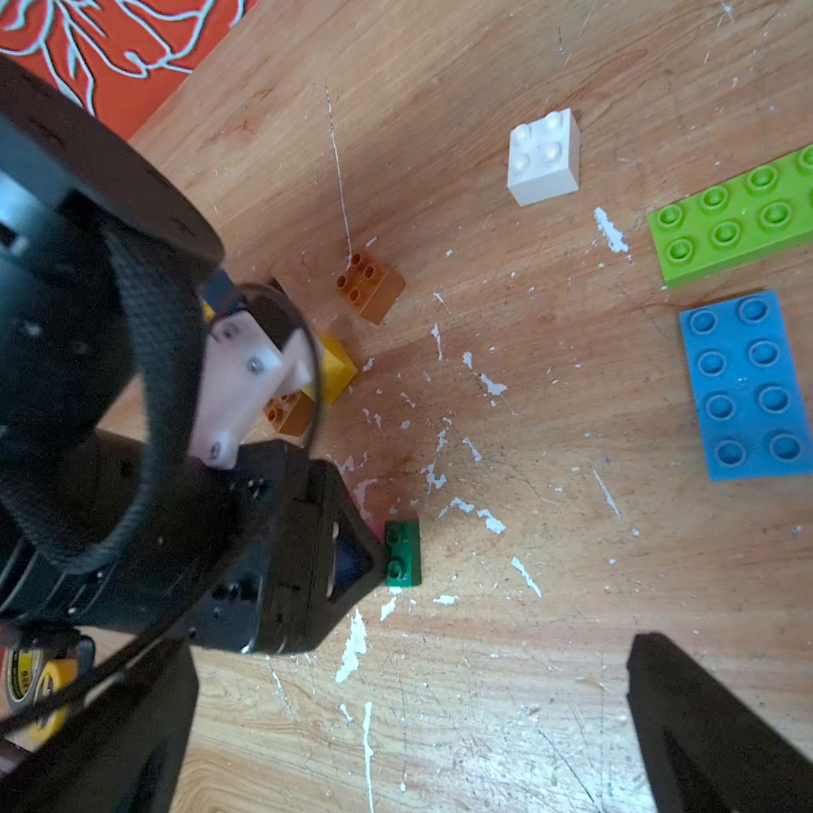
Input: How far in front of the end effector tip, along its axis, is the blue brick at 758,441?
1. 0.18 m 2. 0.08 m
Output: 2. 0.08 m
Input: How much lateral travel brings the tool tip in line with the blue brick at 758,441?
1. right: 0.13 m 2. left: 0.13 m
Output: 1. right: 0.13 m
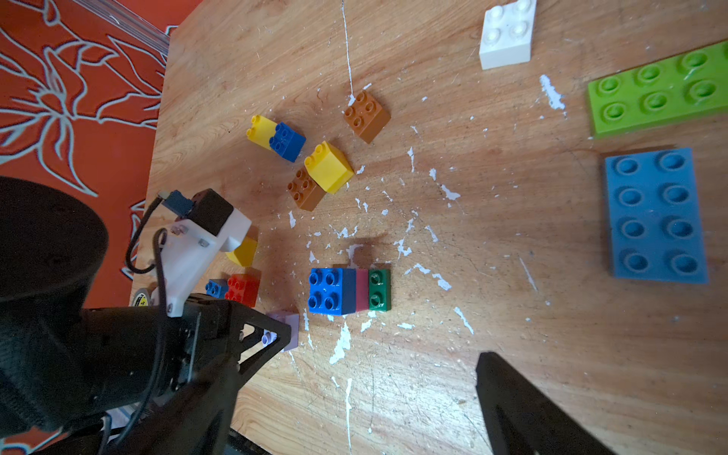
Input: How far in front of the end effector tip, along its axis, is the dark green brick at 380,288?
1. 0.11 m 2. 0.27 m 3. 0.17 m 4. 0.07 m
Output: 1. 0.11 m
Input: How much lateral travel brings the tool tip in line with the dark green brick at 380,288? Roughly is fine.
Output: right: 0.02 m
